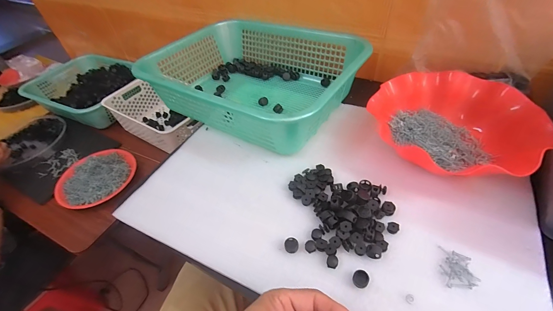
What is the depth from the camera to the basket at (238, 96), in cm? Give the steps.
Opposite edges: (141, 57), (321, 125)
Actual span across the line of sight ~ 37.7 cm
Span in the image = sqrt((321 - 141)**2 + (125 - 57)**2) = 192 px
Focal length ~ 270 px
Distance from the camera = focal length * actual span / span in the image = 270 * 37.7 / 192 = 53.0 cm
